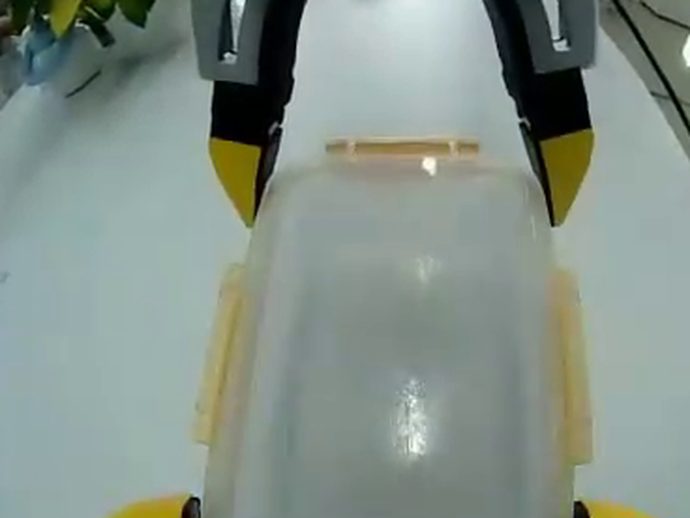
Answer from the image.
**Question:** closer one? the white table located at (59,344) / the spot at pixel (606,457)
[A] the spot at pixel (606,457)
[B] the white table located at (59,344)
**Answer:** A

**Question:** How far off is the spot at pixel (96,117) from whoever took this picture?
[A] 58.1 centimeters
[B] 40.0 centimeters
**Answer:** B

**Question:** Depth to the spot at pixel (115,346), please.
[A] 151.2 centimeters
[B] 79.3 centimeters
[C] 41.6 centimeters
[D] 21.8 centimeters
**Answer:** D

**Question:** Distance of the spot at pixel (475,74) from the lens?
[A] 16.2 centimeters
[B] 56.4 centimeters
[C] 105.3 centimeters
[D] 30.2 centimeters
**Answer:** D

